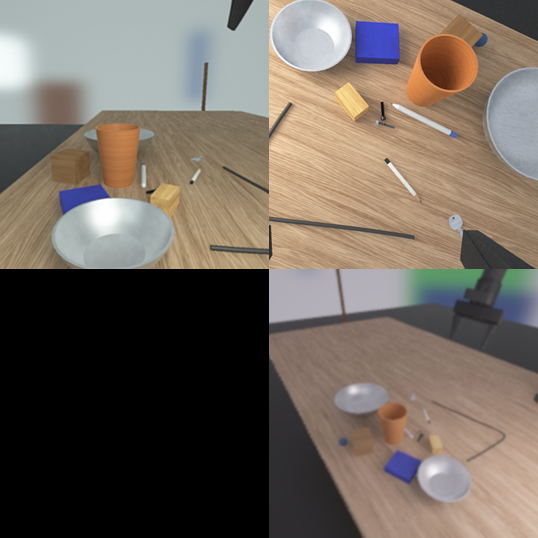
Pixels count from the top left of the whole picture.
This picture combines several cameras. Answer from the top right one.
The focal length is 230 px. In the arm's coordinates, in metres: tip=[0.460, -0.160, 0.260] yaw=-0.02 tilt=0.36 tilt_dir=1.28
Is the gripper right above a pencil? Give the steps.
Pencil: pixel (401, 178)
Where the gripper would land: (351, 192)
Error right in the image ~ 0.085 m
Error up in the image ~ 0.025 m
Image right, in the arm's axes = (cos(yaw), sin(yaw)) = (cos(-0.02), sin(-0.02)) = (1.000, -0.020)
Image up, in the arm's axes = (-sin(yaw), cos(yaw)) = (0.020, 1.000)
Move = error right * image right + error up * image up = 0.085 * (1.000, -0.020) + 0.025 * (0.020, 1.000) = (0.086, 0.023) m
Goal = tip + move = (0.460, -0.160) + (0.086, 0.023) = (0.546, -0.137) m
Distance to move = sqrt(0.086**2 + 0.023**2) = 0.089 m
Lined up (within 0.02 m)? 0.089 >= 0.02, so no
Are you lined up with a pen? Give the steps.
Pen: pixel (425, 120)
Where the gripper would land: (351, 192)
Error right in the image ~ 0.126 m
Error up in the image ~ 0.129 m
Image right, in the arm's axes = (cos(yaw), sin(yaw)) = (cos(-0.02), sin(-0.02)) = (1.000, -0.020)
Image up, in the arm's axes = (-sin(yaw), cos(yaw)) = (0.020, 1.000)
Move = error right * image right + error up * image up = 0.126 * (1.000, -0.020) + 0.129 * (0.020, 1.000) = (0.129, 0.126) m
Goal = tip + move = (0.460, -0.160) + (0.129, 0.126) = (0.589, -0.034) m
Distance to move = sqrt(0.129**2 + 0.126**2) = 0.180 m
Lined up (within 0.02 m)? 0.180 >= 0.02, so no
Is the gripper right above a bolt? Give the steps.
Bolt: pixel (384, 124)
Where the gripper would land: (351, 192)
Error right in the image ~ 0.054 m
Error up in the image ~ 0.118 m
Image right, in the arm's axes = (cos(yaw), sin(yaw)) = (cos(-0.02), sin(-0.02)) = (1.000, -0.020)
Image up, in the arm's axes = (-sin(yaw), cos(yaw)) = (0.020, 1.000)
Move = error right * image right + error up * image up = 0.054 * (1.000, -0.020) + 0.118 * (0.020, 1.000) = (0.056, 0.117) m
Goal = tip + move = (0.460, -0.160) + (0.056, 0.117) = (0.516, -0.043) m
Distance to move = sqrt(0.056**2 + 0.117**2) = 0.130 m
Lined up (within 0.02 m)? 0.130 >= 0.02, so no
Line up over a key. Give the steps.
Key: pixel (456, 223)
Where the gripper would land: (351, 192)
Error right in the image ~ 0.181 m
Error up in the image ~ -0.048 m
Image right, in the arm's axes = (cos(yaw), sin(yaw)) = (cos(-0.02), sin(-0.02)) = (1.000, -0.020)
Image up, in the arm's axes = (-sin(yaw), cos(yaw)) = (0.020, 1.000)
Move = error right * image right + error up * image up = 0.181 * (1.000, -0.020) + (-0.048) * (0.020, 1.000) = (0.180, -0.052) m
Goal = tip + move = (0.460, -0.160) + (0.180, -0.052) = (0.640, -0.212) m
Distance to move = sqrt(0.180**2 + (-0.052)**2) = 0.187 m
Lined up already (within 0.02 m)? 0.187 >= 0.02, so no
